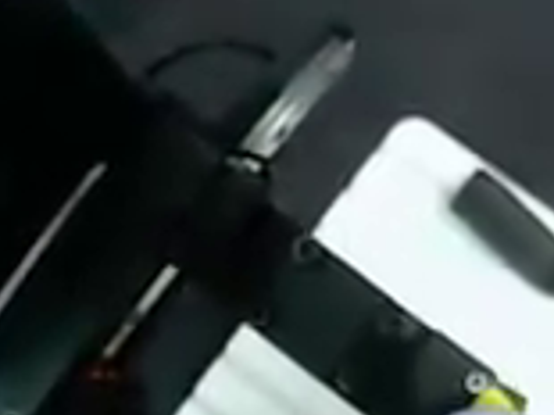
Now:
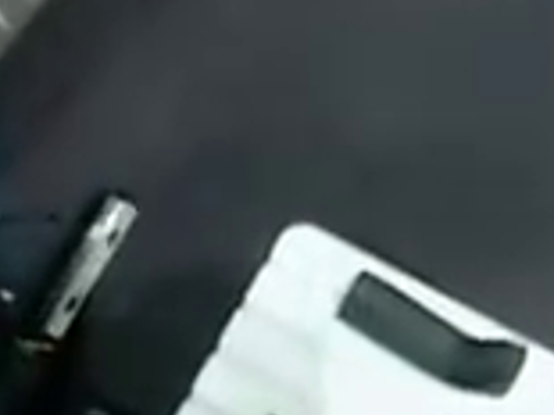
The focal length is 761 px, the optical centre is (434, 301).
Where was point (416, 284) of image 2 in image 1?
[522, 191]
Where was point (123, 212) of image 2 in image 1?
[344, 51]
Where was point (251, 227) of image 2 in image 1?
[369, 112]
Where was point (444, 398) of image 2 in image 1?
[541, 301]
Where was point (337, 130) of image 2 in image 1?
[457, 36]
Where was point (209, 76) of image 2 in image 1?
out of view
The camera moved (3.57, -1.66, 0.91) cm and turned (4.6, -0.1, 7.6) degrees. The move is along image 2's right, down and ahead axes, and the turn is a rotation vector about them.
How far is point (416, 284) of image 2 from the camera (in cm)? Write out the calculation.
Match in image 1: (522, 191)
Lens distortion: small
Without the rotation = (522, 191) rotated by (-4.6, 0.1, -7.6) degrees = (511, 242)
Disparity in x = 511 - 416 = 95 px
Pixels from centre = 511 - 434 = 77 px
Depth = (focal length * move right - pixels from centre * move ahead) / disparity = (761 * 3.57 - 77 * 0.91) / 95 = (2716.77 - 70.07) / 95 = 2646.7 / 95 = 27.9 cm
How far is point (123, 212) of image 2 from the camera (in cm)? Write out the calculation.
Match in image 1: (344, 51)
Lens distortion: too large to triangulate
Depth by eye ≈ 13.5 cm
